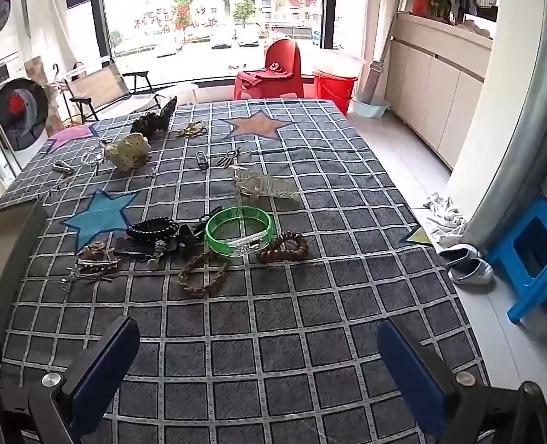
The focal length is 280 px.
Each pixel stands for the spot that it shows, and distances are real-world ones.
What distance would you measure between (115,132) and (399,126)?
6.485 feet

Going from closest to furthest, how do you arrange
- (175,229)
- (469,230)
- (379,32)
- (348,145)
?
(175,229), (348,145), (469,230), (379,32)

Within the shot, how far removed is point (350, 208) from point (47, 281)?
40.1cm

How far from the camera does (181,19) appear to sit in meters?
1.645

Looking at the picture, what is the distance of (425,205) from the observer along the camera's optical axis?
4.176 ft

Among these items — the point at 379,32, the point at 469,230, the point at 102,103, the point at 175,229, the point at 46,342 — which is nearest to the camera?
the point at 46,342

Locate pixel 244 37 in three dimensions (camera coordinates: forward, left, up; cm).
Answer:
(182.7, 20.1, 142.3)

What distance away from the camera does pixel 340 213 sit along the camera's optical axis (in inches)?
14.06

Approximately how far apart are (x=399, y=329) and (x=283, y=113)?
0.572m

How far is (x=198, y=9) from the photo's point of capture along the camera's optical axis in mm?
1614

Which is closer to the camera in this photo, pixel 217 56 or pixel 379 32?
pixel 379 32

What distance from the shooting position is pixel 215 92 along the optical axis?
1981 millimetres

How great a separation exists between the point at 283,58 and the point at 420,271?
178.0cm

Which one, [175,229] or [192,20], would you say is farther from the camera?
[192,20]

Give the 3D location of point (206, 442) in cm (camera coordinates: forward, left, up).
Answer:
(16.5, 4.9, -17.0)

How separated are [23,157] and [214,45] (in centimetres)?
161.2

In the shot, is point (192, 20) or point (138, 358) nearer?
point (138, 358)

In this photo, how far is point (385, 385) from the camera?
201 millimetres

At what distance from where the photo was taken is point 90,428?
5.5 centimetres

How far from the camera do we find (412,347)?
0.263 ft

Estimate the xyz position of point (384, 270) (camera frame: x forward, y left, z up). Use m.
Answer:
(0.292, -0.123, -0.052)

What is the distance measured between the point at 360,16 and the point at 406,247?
2.114 metres

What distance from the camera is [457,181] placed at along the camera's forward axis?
1180mm
